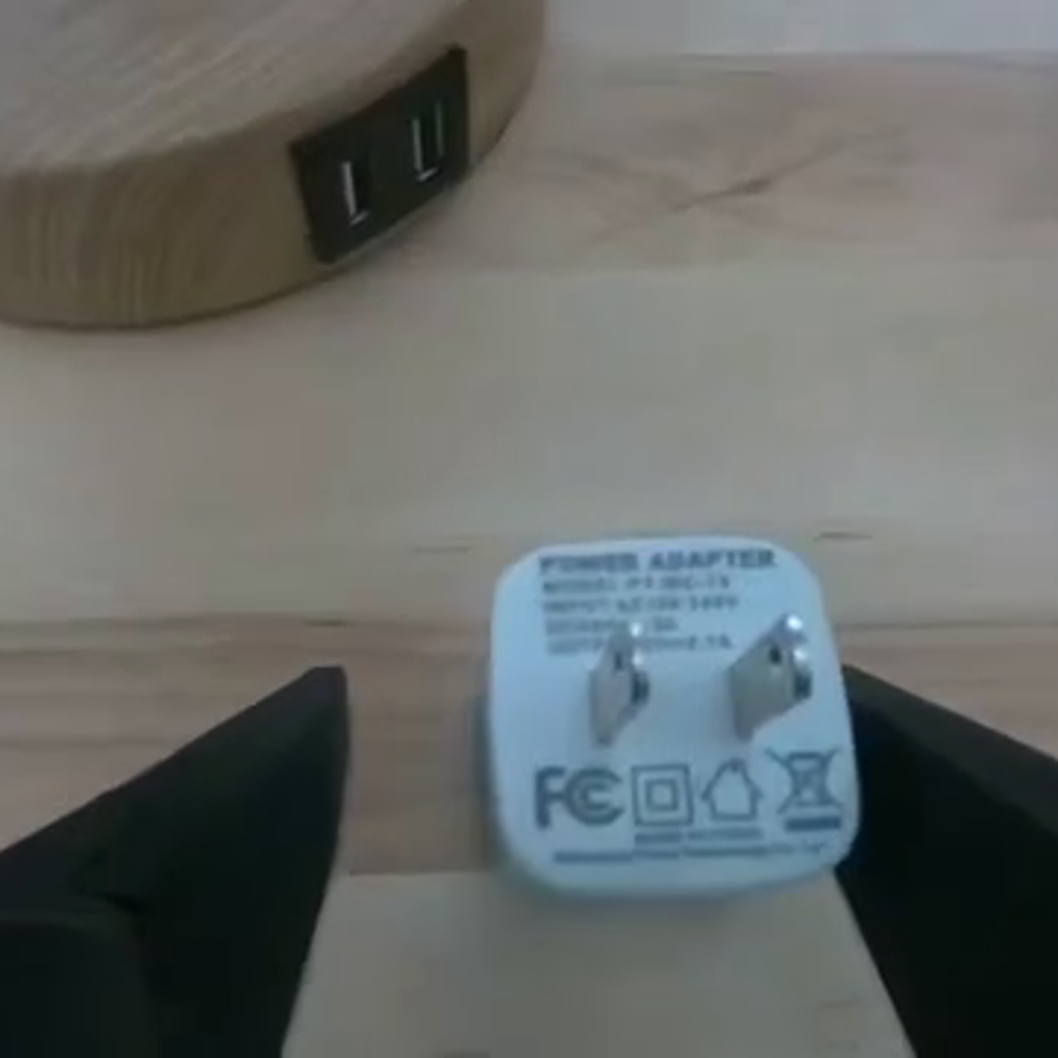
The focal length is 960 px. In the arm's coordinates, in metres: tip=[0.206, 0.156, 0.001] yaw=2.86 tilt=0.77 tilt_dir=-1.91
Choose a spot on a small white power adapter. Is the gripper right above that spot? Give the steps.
Small white power adapter: pixel (671, 706)
Where the gripper would land: (585, 703)
Offset right in the image ≈ 0.004 m
Offset up in the image ≈ -0.006 m
Image right, in the arm's axes = (cos(yaw), sin(yaw)) = (cos(2.86), sin(2.86)) = (-0.961, 0.278)
Image up, in the arm's axes = (-sin(yaw), cos(yaw)) = (-0.278, -0.961)
Move = offset right × image right + offset up × image up = 0.004 × (-0.961, 0.278) + (-0.006) × (-0.278, -0.961) = (-0.002, 0.007) m
New position = tip + move = (0.206, 0.156) + (-0.002, 0.007) = (0.204, 0.163) m
Length of the move = √((-0.002)² + 0.007²) = 0.007 m
Lined up (within 0.02 m)? 0.007 < 0.02, so yes
